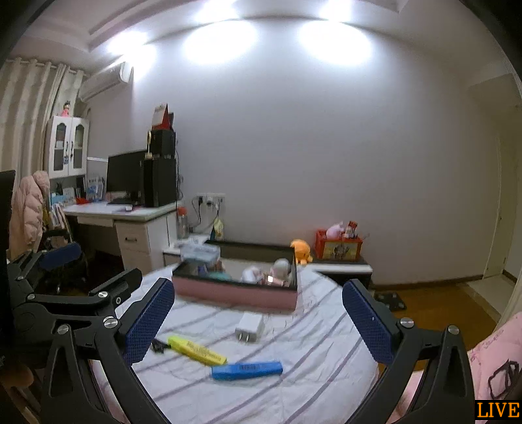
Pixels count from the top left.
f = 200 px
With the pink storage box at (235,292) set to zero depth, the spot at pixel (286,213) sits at 113.3 cm.
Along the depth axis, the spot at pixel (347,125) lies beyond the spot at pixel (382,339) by 124.9 cm.
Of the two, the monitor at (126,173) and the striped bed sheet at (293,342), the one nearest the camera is the striped bed sheet.
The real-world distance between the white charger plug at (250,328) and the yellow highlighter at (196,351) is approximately 10.0 cm.
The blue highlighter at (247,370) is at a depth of 22.7 cm.
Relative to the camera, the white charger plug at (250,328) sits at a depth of 31.2 cm.
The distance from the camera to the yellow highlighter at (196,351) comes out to 25.6 cm.
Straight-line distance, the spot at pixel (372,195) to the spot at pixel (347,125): 58.5 cm.
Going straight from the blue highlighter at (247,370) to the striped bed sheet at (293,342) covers 10.2 cm.
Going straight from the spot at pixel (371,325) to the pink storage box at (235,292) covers 35.5 cm.
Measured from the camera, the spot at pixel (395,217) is 141.8 cm away.
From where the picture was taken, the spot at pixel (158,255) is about 126.4 cm away.
